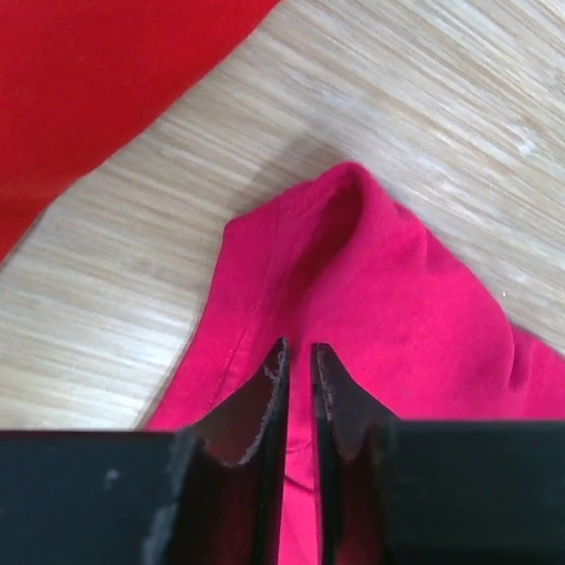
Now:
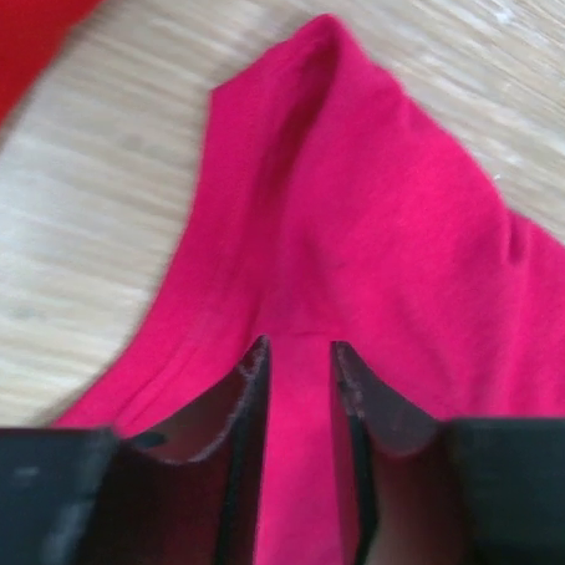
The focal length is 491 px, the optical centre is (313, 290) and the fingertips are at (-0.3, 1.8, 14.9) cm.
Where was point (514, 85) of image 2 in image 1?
[529, 211]
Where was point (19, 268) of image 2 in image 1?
[17, 381]
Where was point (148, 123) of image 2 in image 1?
[158, 249]
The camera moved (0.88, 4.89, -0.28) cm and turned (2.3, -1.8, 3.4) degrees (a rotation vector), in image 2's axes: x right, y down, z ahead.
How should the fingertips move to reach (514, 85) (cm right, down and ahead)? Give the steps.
Same point in image 1: (529, 211)
Lens distortion: small
Without the rotation = (529, 211) rotated by (-2.3, 1.8, -3.4) degrees = (542, 217)
Shift in y = 217 − 85 = 132 px
Pixels from centre = 217 − 290 = -73 px
Depth = (focal length × move down − pixels from centre × move ahead) ÷ shift = (491 × 4.89 − (-73) × (-0.28)) ÷ 132 = (2400.99 − 20.44) ÷ 132 = 2380.55 ÷ 132 = 18.0 cm
Right of the camera ≈ 7.5 cm
Down from the camera ≈ -7.6 cm
From the fingertips = (right, down, depth) − fingertips = (7.5, -7.6, 18.0) − (-0.3, 1.8, 14.9) = (7.8, -9.4, 3.1) cm
Between the fingers? no
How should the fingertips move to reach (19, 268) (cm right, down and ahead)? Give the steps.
Same point in image 1: (17, 381)
Lens distortion: small
Without the rotation = (17, 381) rotated by (-2.3, 1.8, -3.4) degrees = (42, 417)
Shift in y = 417 − 268 = 149 px
Pixels from centre = 417 − 290 = 127 px
Depth = (focal length × move down − pixels from centre × move ahead) ÷ shift = (491 × 4.89 − 127 × (-0.28)) ÷ 149 = (2400.99 − (-35.56)) ÷ 149 = 2436.55 ÷ 149 = 16.4 cm
Right of the camera ≈ -10.0 cm
Down from the camera ≈ -0.7 cm
From the fingertips = (right, down, depth) − fingertips = (-10.0, -0.7, 16.4) − (-0.3, 1.8, 14.9) = (-9.7, -2.5, 1.5) cm
Between the fingers? no
